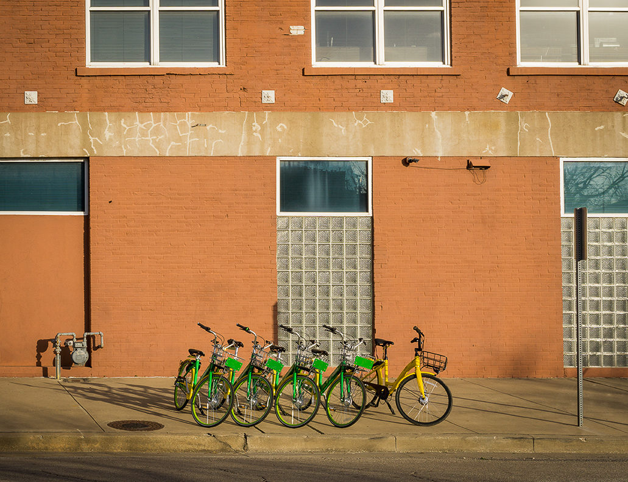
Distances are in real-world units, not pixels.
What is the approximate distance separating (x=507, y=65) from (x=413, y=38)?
1.71 meters

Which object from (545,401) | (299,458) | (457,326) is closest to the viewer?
(299,458)

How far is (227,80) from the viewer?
1235 cm

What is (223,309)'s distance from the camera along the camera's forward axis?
12195mm

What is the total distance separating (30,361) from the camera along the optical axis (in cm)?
1234

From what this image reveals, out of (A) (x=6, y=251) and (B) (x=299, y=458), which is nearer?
(B) (x=299, y=458)

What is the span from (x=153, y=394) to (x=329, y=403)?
3.17m

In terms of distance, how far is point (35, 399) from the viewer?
10172 mm

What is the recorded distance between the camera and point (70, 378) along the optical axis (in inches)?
476

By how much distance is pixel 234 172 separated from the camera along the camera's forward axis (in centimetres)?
1230

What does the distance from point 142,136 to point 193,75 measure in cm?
138

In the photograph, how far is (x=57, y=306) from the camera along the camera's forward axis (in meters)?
12.4

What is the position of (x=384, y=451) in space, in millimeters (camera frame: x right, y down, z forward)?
(821, 2450, 8234)

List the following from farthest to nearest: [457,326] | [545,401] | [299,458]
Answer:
[457,326]
[545,401]
[299,458]

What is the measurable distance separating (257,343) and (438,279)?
441cm

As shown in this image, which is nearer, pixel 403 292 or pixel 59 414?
pixel 59 414

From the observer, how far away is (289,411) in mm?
9078

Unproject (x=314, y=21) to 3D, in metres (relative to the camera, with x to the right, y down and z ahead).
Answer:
(0.00, -3.87, 12.50)

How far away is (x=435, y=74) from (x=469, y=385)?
5.35m

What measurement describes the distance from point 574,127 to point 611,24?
2.06 m

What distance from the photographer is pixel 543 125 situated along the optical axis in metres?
12.5

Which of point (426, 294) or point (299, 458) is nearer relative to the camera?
point (299, 458)

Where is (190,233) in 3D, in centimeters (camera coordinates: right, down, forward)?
(-214, -13, 1224)
